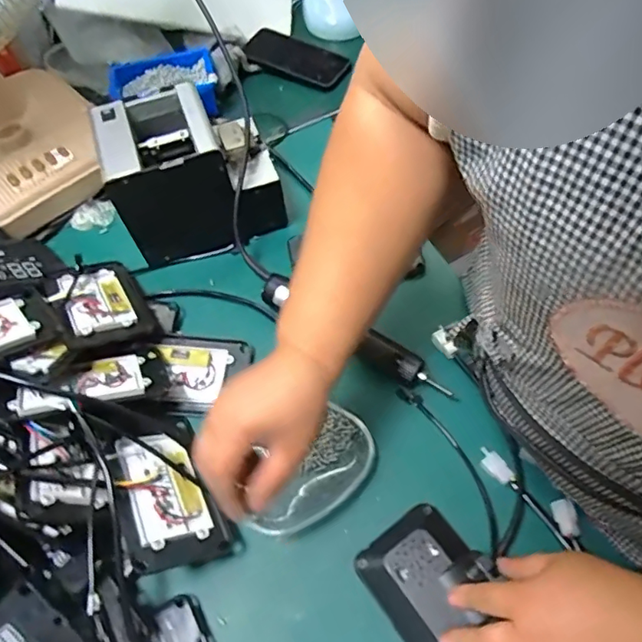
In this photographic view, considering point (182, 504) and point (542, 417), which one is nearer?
point (542, 417)

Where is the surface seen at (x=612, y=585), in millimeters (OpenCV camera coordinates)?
(192, 175, 335)

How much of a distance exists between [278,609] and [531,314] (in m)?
0.34

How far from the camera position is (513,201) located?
24.2 centimetres

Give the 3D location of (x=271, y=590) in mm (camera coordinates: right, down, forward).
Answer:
(-44, 240, 459)

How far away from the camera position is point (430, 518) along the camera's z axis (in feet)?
1.54

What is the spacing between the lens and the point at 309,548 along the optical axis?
0.47 metres

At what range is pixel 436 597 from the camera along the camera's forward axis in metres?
0.42

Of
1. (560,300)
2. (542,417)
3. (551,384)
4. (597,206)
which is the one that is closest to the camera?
(597,206)

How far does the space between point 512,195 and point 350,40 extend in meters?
0.77

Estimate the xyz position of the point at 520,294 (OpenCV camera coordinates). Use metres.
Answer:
(0.108, -0.014, 0.281)

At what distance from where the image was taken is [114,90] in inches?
31.77

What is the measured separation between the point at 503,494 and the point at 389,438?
0.12 meters

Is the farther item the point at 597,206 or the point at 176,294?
the point at 176,294

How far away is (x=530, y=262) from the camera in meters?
0.25

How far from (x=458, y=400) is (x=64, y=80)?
0.75m

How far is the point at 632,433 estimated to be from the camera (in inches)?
10.85

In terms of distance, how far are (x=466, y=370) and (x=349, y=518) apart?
0.19 m

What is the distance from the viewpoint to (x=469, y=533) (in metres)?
0.46

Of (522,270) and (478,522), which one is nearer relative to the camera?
(522,270)

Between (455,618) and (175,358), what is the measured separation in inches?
14.58

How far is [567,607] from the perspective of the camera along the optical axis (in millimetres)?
338

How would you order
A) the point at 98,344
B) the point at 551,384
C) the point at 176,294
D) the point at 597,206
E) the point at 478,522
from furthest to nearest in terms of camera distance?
the point at 176,294 > the point at 98,344 > the point at 478,522 > the point at 551,384 > the point at 597,206
